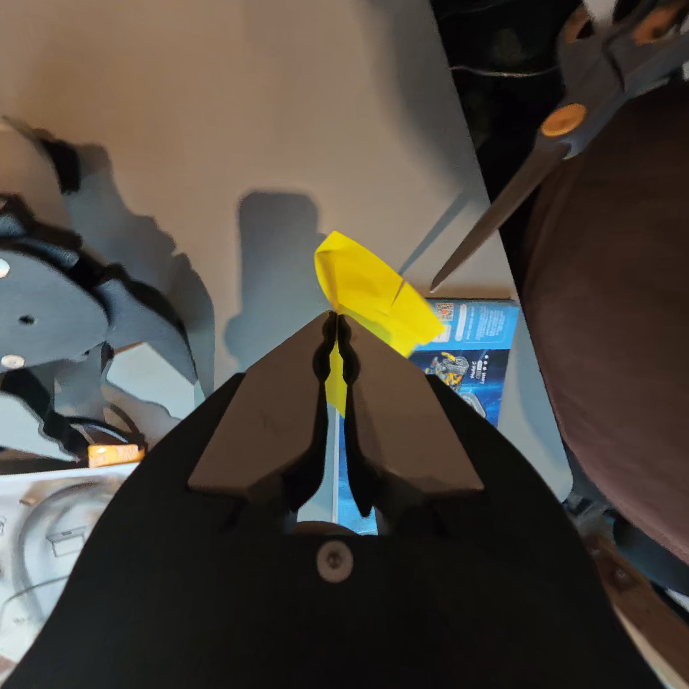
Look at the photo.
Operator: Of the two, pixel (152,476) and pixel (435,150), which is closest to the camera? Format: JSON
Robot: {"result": "pixel (152,476)"}
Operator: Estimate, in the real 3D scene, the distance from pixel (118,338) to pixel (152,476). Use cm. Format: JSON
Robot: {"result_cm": 7.9}
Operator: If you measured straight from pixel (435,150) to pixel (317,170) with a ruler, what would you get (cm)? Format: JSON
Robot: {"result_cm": 7.6}
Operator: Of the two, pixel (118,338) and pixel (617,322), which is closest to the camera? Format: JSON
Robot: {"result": "pixel (118,338)"}
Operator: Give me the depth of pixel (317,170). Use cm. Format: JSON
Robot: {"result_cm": 18.8}
